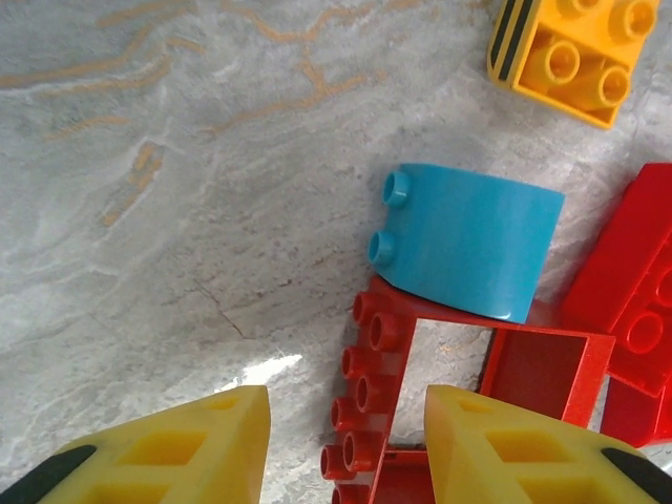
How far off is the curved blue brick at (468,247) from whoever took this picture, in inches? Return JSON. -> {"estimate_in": 3.7}
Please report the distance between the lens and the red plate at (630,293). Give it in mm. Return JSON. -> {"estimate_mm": 115}
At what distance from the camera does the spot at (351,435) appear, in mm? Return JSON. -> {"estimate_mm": 107}
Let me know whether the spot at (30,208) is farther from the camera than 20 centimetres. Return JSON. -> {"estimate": false}
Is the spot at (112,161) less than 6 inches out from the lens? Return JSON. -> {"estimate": true}
